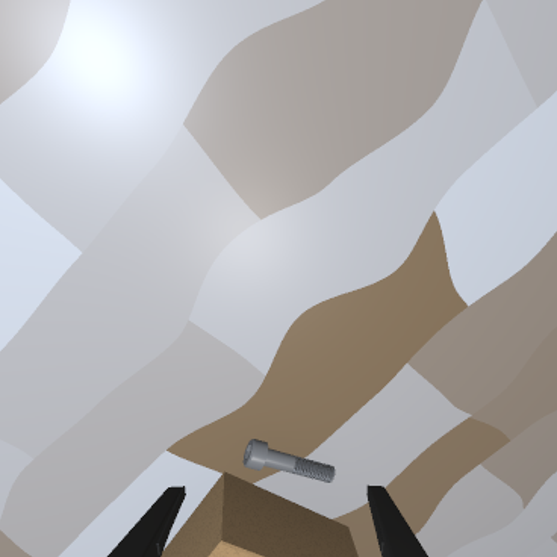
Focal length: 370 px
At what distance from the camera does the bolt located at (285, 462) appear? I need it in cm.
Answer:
15.5 cm.
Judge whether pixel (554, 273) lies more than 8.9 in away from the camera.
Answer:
No.
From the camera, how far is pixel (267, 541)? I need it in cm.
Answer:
13.8 cm.
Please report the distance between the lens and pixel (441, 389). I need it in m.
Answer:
0.165 m.
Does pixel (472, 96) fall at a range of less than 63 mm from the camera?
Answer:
No.
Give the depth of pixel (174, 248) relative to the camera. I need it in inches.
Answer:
5.5 in.
